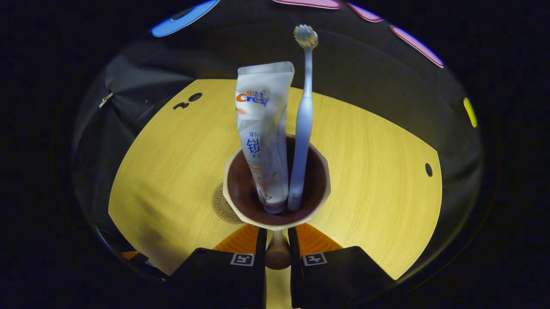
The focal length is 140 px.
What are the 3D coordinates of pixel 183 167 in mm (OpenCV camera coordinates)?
(-220, 24, 278)

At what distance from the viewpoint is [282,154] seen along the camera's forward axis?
0.10m

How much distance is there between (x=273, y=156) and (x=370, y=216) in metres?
0.27

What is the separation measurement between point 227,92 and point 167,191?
38.5cm

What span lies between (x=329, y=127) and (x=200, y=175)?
325mm

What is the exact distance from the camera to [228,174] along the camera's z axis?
99mm

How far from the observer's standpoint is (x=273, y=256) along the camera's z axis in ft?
0.26

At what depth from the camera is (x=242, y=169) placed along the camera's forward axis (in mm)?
114

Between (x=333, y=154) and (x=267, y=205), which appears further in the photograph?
(x=333, y=154)

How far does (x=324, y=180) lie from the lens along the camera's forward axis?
0.303 feet

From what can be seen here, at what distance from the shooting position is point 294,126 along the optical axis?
0.32 meters

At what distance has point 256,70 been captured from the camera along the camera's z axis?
6.5 centimetres

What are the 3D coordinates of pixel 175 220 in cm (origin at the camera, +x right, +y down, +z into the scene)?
(-22.6, 15.9, 21.8)

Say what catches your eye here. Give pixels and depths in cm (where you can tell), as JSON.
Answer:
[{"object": "cup", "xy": [247, 201]}, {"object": "toothpaste", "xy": [264, 142], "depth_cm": 8.4}]

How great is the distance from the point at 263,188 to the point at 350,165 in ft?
0.78

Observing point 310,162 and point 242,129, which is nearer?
point 242,129

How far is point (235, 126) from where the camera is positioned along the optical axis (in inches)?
12.86
